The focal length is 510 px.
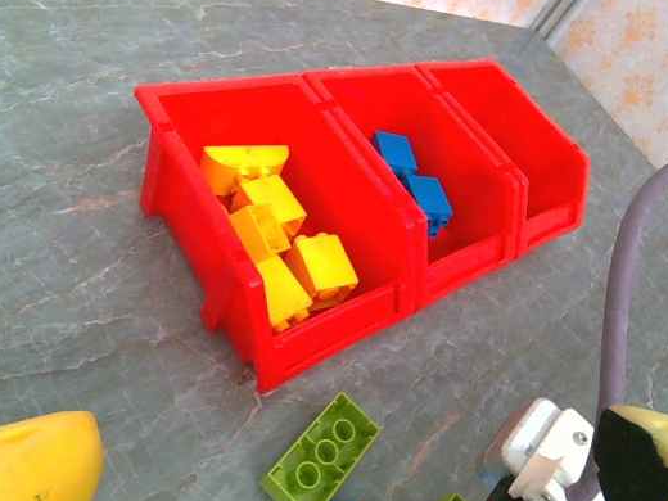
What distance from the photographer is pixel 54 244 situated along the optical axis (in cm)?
29.7

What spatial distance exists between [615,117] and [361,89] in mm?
585

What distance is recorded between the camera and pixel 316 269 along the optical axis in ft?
1.04

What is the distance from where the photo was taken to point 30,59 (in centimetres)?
37.1

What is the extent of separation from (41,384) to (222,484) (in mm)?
104

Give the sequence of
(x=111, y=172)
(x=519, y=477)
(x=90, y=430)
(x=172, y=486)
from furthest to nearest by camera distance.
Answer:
(x=111, y=172) → (x=172, y=486) → (x=519, y=477) → (x=90, y=430)

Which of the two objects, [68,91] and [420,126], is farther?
[420,126]

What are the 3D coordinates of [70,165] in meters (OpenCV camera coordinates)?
(-0.174, -0.056, 0.332)

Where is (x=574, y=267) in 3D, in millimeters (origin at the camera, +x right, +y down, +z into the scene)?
(234, 17, 486)

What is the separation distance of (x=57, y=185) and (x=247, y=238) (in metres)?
0.13

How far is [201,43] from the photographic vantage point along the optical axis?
1.511ft

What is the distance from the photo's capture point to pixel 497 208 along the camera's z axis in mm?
391

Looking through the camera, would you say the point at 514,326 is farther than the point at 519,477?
Yes

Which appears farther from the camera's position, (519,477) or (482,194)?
(482,194)

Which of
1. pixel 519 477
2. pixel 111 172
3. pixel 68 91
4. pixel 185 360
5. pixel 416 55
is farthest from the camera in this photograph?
pixel 416 55

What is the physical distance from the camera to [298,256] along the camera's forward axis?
322 millimetres

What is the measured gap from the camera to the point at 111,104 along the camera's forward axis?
1.234 ft

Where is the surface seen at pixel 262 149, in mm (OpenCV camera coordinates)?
(-50, -71, 358)

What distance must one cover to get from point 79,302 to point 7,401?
6.1 cm

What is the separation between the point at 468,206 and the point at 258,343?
23.1cm

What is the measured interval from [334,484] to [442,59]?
21.10 inches

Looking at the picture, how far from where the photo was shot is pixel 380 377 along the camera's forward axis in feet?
1.09

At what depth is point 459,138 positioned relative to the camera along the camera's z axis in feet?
1.32
